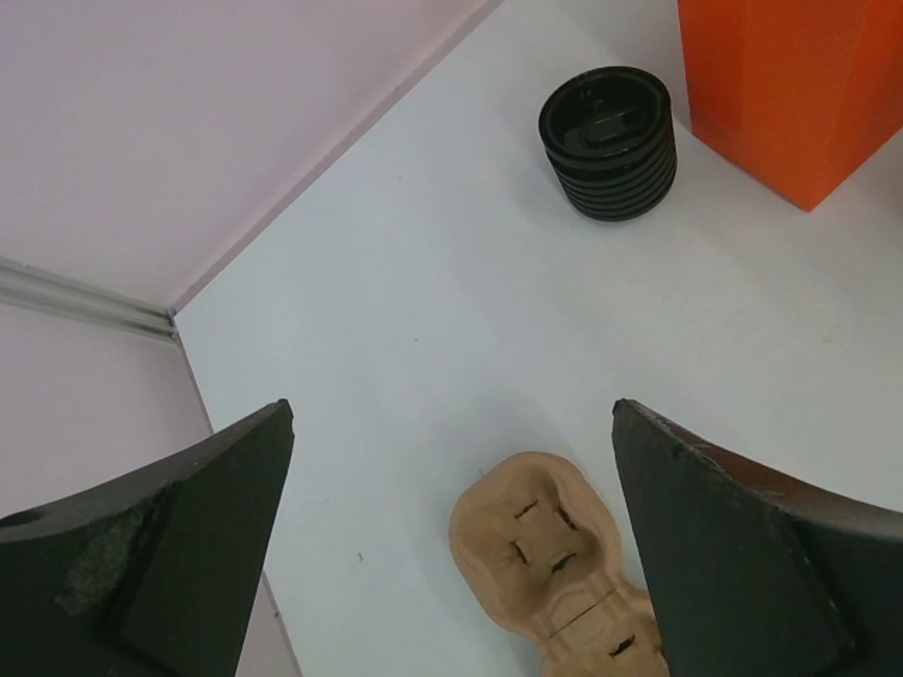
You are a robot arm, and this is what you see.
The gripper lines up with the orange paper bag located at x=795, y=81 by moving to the right.
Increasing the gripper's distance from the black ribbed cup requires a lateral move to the left.
